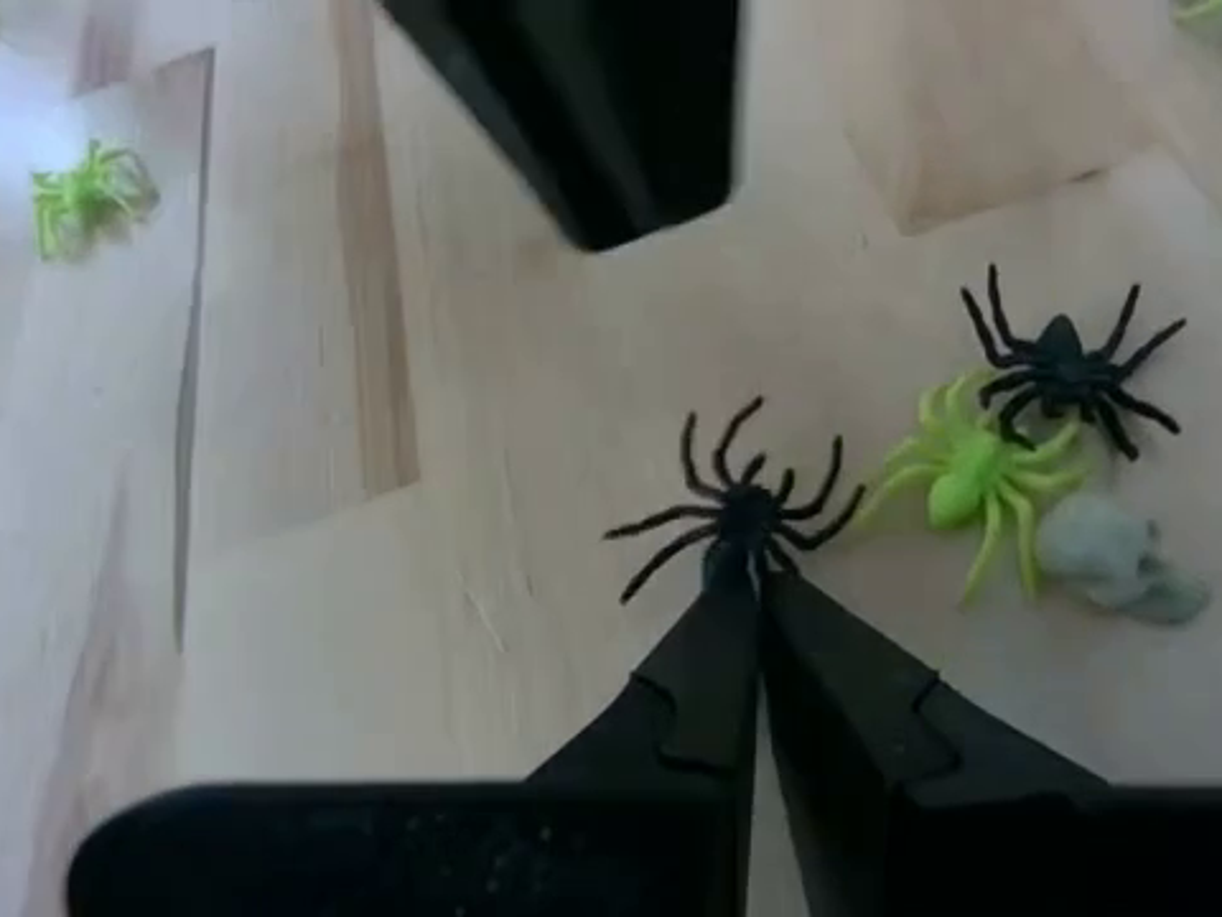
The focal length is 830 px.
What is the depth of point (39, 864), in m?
0.118
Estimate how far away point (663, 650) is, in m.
0.081
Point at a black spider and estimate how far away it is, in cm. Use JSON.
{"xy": [1067, 378], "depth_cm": 11.3}
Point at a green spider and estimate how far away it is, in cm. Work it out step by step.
Pixel: (989, 472)
Endpoints: (898, 447), (1035, 519)
Apparent size = √((1035 − 898)² + (519 − 447)²) = 155 px
Actual size ≈ 2.1 cm
Distance = focal length × actual size ÷ apparent size = 830 × 2.1 ÷ 155 = 11.2 cm
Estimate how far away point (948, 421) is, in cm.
11.6
